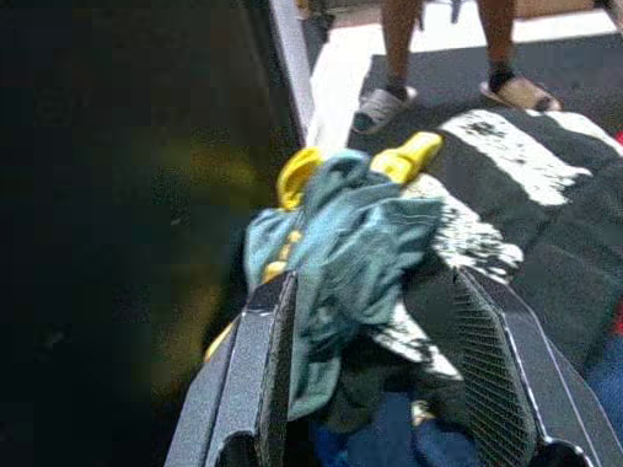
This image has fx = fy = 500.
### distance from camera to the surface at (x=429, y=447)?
about 275 millimeters

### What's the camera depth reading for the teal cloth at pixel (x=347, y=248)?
about 275 millimeters

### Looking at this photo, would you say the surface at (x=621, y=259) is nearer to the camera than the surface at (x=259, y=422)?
no

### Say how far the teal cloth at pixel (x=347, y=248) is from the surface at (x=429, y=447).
about 117 millimeters

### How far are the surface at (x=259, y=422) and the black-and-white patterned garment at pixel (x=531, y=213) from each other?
about 262 millimeters

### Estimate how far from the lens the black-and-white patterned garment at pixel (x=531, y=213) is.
about 293 millimeters

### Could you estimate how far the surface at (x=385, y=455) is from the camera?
about 308 millimeters

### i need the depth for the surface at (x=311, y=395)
about 305 millimeters

